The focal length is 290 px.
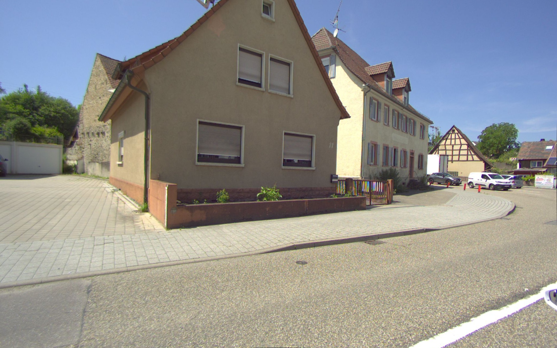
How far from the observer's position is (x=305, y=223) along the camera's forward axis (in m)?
7.74

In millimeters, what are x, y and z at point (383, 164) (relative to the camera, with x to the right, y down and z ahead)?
(8297, -892, 23053)

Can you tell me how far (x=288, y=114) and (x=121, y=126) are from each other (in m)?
7.50

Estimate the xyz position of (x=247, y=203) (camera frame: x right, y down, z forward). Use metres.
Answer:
(-0.93, 0.74, 8.06)

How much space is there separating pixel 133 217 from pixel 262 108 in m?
5.83

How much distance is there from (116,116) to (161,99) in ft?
24.2

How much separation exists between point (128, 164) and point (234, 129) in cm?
447

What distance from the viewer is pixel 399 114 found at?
2570 centimetres

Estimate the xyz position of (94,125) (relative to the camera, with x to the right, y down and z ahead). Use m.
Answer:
(-15.11, -3.98, 23.19)

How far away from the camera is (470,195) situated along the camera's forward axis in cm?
1977

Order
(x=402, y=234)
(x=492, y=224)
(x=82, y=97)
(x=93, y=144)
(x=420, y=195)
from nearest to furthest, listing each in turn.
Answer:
(x=402, y=234), (x=492, y=224), (x=420, y=195), (x=93, y=144), (x=82, y=97)

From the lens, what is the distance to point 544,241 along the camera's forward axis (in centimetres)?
693

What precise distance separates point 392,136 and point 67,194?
74.6 feet

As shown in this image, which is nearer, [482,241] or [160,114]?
[482,241]

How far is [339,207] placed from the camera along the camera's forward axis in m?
10.6

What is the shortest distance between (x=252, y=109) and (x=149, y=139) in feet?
12.3

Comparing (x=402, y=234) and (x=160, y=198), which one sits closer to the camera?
(x=160, y=198)

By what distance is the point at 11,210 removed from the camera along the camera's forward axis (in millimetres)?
7354

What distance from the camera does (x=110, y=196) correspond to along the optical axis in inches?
419

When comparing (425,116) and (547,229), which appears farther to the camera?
(425,116)

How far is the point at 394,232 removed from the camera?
7.46 meters

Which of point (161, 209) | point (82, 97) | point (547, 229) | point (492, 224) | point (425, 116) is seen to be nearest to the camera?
point (161, 209)

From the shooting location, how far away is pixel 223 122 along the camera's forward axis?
1005 centimetres
